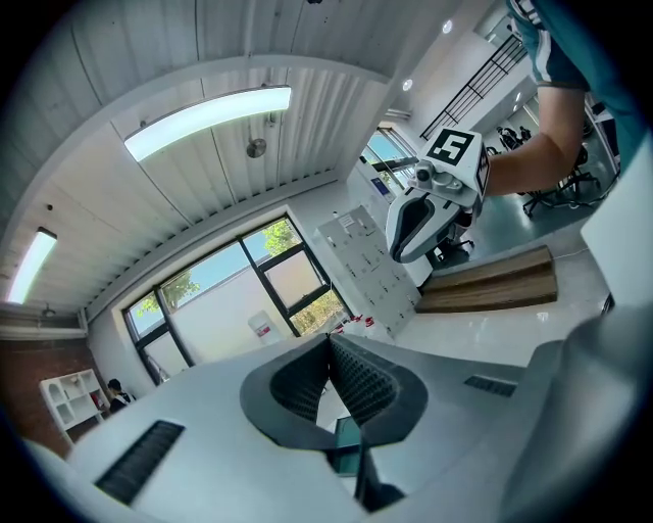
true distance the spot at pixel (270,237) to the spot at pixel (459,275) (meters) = 3.63
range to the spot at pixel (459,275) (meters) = 2.16
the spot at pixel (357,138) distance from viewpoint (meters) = 2.45
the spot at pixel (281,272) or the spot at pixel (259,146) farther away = spot at pixel (281,272)
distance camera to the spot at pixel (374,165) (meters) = 4.73
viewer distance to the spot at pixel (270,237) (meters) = 3.09
